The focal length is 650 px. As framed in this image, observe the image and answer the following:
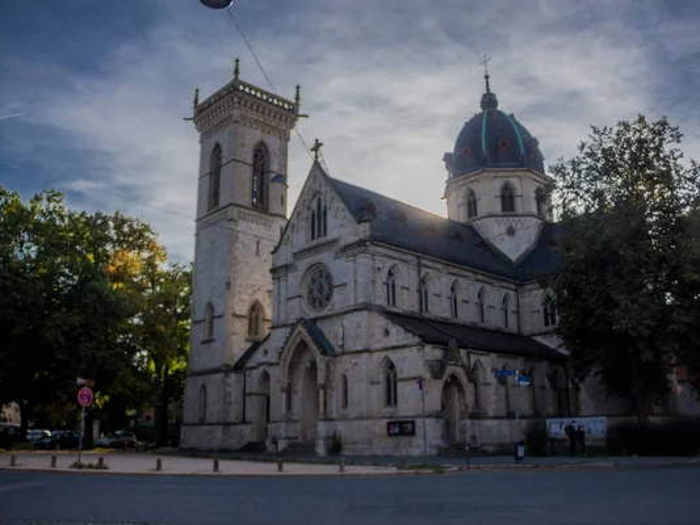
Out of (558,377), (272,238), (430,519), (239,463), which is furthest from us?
(272,238)

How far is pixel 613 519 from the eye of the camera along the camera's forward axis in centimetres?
1022

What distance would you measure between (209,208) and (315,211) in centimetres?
1272

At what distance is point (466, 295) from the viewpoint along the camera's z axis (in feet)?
138

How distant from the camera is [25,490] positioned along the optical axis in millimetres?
16361

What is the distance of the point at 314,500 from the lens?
1359 centimetres

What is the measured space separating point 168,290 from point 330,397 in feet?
64.6

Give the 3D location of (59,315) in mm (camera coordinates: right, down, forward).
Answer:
(-16745, 3070, 37701)

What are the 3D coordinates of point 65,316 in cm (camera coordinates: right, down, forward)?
(-1647, 315, 3776)

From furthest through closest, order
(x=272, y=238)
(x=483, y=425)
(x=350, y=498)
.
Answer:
(x=272, y=238)
(x=483, y=425)
(x=350, y=498)

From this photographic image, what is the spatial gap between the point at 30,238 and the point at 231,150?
1498 cm

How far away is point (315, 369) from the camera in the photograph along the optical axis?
3773 centimetres

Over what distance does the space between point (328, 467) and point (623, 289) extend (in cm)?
1499

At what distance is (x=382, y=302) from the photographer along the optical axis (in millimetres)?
36130

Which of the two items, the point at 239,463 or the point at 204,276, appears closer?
the point at 239,463

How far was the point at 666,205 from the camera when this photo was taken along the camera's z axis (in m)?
29.6

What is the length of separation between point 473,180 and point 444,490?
129ft

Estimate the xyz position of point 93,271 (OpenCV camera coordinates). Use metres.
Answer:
(-15.85, 0.53, 40.41)

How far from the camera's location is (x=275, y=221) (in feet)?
160

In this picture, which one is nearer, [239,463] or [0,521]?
[0,521]

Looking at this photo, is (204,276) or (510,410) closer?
(510,410)

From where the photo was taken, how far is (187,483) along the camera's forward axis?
18442 millimetres

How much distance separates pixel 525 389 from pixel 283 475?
2158cm
